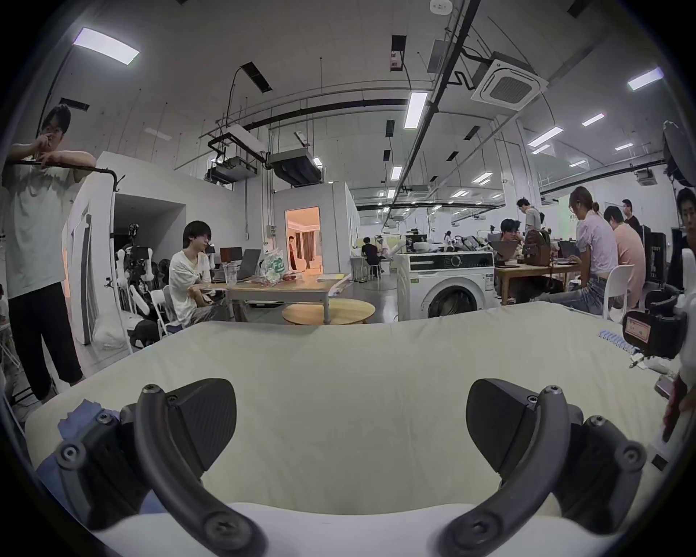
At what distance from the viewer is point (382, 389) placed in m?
0.422

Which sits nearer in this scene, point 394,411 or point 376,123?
point 394,411

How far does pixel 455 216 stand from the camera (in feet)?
22.496

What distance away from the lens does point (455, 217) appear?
6.859 meters

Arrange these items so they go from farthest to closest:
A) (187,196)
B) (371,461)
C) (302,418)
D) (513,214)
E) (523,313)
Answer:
(513,214)
(187,196)
(523,313)
(302,418)
(371,461)

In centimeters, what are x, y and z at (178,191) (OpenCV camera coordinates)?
(-374.1, -193.5, 328.0)

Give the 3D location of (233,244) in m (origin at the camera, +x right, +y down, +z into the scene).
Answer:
(-3.195, -0.973, 5.121)

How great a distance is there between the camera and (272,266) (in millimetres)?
1033

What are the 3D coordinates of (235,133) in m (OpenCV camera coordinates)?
(-2.145, -2.769, 2.917)

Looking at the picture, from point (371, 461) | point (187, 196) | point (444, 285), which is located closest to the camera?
point (371, 461)

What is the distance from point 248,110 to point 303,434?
5.788 m

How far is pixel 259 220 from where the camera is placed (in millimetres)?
5565

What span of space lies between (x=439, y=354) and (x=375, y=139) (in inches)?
292.39

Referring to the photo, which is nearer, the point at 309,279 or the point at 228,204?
the point at 309,279

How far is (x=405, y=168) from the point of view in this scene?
6.315m

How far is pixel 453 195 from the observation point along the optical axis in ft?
22.841

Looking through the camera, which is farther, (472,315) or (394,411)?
(472,315)

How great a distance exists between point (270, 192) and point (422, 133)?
4698 mm

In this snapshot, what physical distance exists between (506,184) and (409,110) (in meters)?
4.458

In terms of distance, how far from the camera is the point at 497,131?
3.895 metres

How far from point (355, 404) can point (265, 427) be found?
0.185 meters

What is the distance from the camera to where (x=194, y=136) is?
3458 mm

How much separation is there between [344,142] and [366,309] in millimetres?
6632
